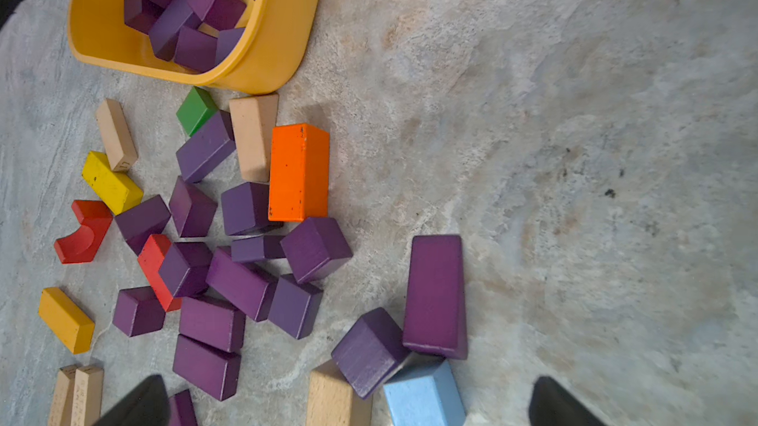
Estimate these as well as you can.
**If this photo were mirrored left-to-right, would the light blue block near x=424, y=407 appear on the right or left of the orange block near x=300, y=172?**
Left

**Pushing the light blue block near x=424, y=407 in a straight line until it touches the orange block near x=300, y=172: which way does the light blue block near x=424, y=407 travel in the camera's view, left or right?**
Left

**Reading the image line by line, starting at the top like a page of text, which of the light blue block near x=424, y=407 or the orange block near x=300, y=172 comes later?**
The light blue block

